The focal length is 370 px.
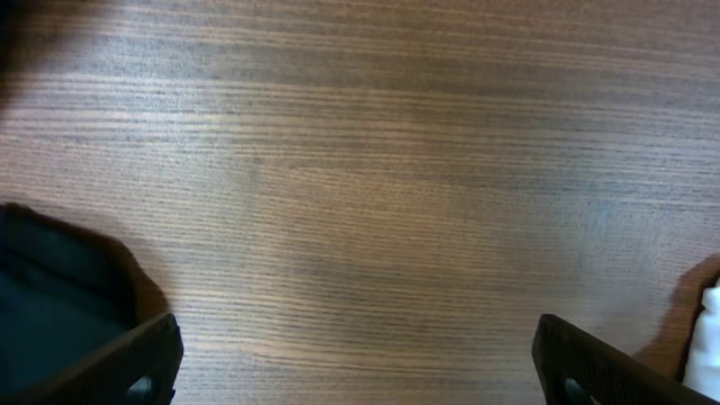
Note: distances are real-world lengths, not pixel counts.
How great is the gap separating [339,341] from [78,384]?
0.13m

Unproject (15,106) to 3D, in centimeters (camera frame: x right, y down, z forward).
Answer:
(-14.2, -4.0, 14.8)

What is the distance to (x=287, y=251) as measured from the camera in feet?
0.56

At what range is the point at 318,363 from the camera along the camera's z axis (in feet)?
0.60

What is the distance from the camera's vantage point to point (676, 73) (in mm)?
169

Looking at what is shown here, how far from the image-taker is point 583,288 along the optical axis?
0.612ft

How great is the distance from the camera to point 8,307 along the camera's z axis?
5.64 inches

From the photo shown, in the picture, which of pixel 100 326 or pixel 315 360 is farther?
pixel 315 360

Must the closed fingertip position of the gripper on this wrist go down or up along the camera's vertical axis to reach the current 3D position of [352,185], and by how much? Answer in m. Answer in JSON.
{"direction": "up", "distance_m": 0.042}

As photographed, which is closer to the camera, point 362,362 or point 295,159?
point 295,159

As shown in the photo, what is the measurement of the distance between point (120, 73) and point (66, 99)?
0.03 meters

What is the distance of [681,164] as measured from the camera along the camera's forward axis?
0.583 feet

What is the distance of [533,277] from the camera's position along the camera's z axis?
183 mm

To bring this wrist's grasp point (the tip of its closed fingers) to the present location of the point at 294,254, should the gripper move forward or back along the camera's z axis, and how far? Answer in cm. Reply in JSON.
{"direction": "forward", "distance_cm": 7.5}

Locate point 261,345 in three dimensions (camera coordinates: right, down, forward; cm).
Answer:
(-4.9, 6.9, 17.8)

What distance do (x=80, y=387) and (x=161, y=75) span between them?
12.7cm

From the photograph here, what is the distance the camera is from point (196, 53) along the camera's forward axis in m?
0.15

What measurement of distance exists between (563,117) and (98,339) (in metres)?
0.22

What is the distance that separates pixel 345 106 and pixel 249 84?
0.04 meters

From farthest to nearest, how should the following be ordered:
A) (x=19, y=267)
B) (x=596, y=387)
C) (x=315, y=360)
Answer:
(x=315, y=360) → (x=19, y=267) → (x=596, y=387)

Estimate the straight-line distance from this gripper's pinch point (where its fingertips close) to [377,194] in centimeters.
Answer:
8.2

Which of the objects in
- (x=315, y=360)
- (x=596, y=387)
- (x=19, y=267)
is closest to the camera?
(x=596, y=387)

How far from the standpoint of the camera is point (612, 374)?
2.64 inches

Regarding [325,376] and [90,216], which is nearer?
[90,216]

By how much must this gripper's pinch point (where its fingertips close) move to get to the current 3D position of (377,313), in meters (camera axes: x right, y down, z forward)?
(0.008, 0.020, 0.084)

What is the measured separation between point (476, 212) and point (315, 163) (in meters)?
0.08

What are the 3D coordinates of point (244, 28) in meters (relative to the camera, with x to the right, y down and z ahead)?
(-0.048, -0.072, 0.150)
